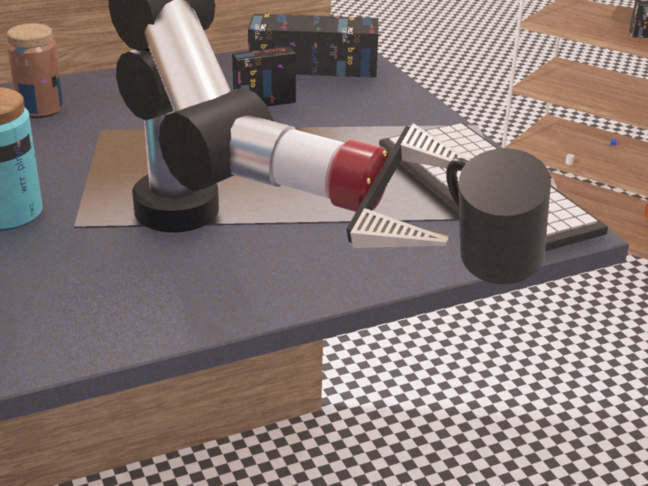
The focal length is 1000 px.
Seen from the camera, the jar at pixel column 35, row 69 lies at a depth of 1.34 meters.
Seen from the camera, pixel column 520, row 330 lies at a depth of 2.55 meters.
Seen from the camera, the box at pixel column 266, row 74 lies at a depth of 1.40 meters.
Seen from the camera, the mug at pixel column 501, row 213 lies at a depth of 0.78 meters.
